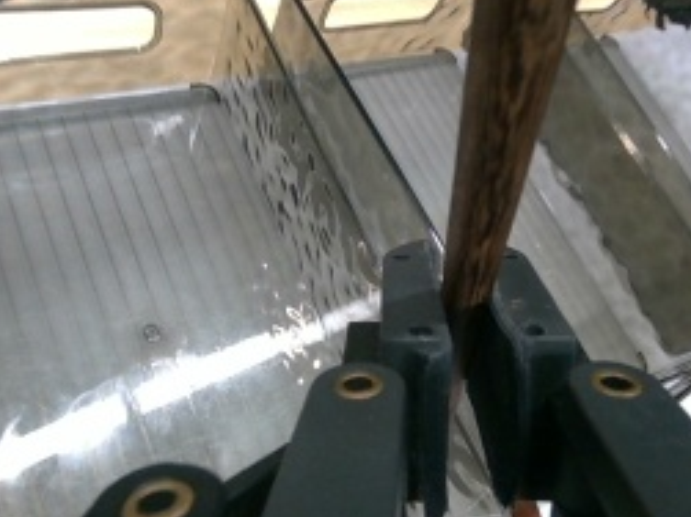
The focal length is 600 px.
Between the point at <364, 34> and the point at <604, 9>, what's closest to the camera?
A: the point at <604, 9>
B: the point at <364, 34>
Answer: B
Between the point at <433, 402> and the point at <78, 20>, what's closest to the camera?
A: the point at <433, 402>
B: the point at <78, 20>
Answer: A
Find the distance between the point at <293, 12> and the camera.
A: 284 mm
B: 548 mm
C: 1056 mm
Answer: A
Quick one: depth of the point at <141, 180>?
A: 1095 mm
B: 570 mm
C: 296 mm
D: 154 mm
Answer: C
